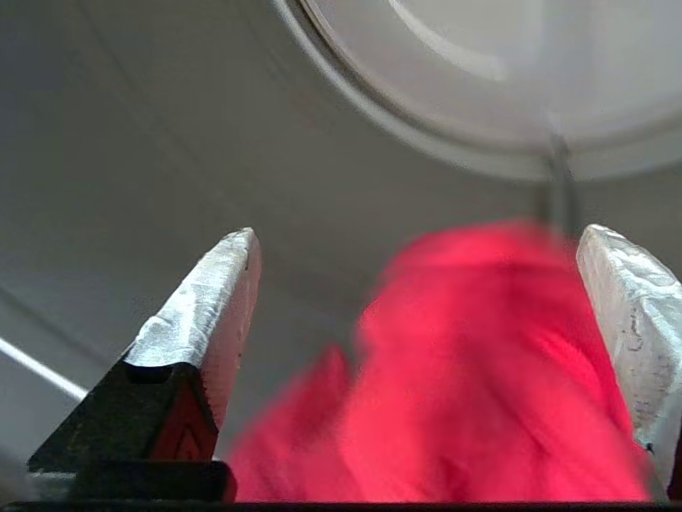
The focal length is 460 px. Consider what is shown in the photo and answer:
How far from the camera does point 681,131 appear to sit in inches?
17.48

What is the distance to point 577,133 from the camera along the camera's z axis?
1.561 ft

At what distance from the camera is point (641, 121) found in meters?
0.46

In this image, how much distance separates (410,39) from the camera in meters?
0.53

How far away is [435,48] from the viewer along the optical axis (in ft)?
1.74

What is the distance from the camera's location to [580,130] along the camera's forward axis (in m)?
0.48

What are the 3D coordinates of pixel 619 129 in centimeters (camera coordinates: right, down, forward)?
(29.6, -13.5, 46.5)

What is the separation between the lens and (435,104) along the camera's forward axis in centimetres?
53.0

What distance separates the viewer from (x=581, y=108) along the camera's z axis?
48.6 cm

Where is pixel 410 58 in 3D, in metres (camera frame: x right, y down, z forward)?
(0.082, -0.233, 0.539)

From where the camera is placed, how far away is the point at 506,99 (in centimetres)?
51.1

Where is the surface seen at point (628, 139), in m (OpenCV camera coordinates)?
(0.299, -0.121, 0.453)
